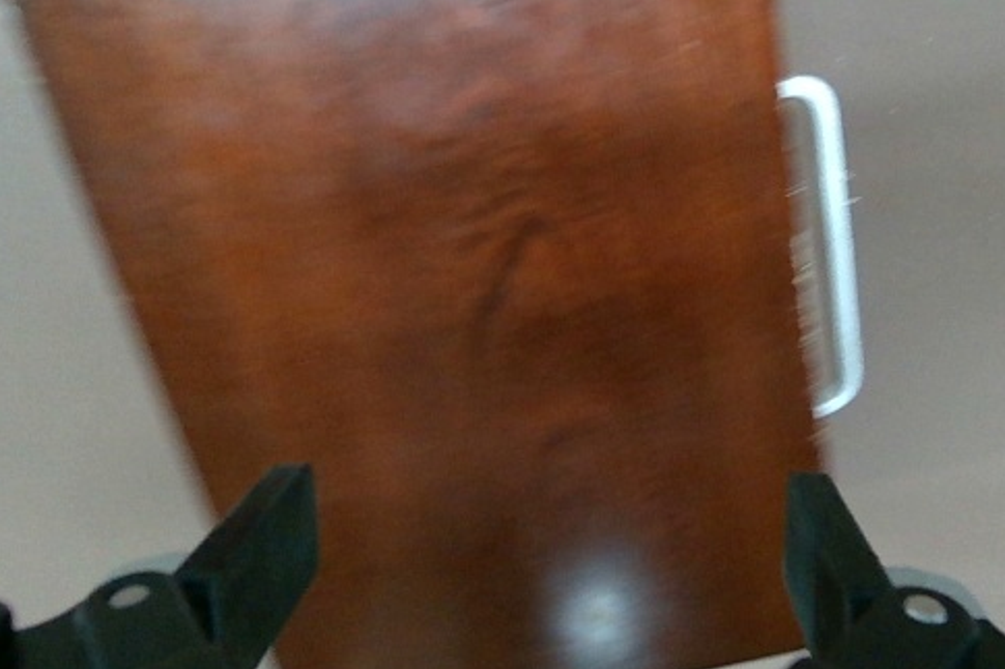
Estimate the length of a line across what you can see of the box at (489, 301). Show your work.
True size ~ 30.0 cm
Edge pixels: (155, 370), (850, 227)
Size in pixels = sqrt((850 - 155)**2 + (370 - 227)**2) = 710 px
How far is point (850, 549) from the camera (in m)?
0.121
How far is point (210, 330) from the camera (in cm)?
30.7
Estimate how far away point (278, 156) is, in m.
0.288
